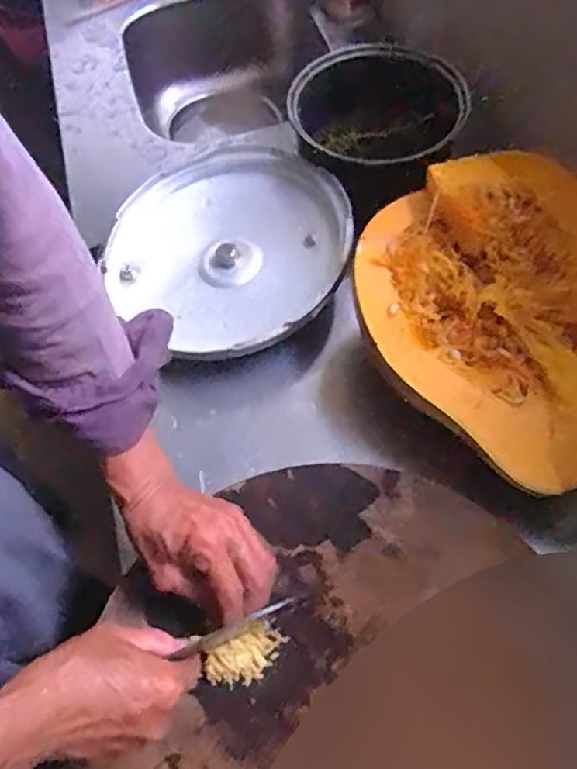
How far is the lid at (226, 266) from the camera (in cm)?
70.2
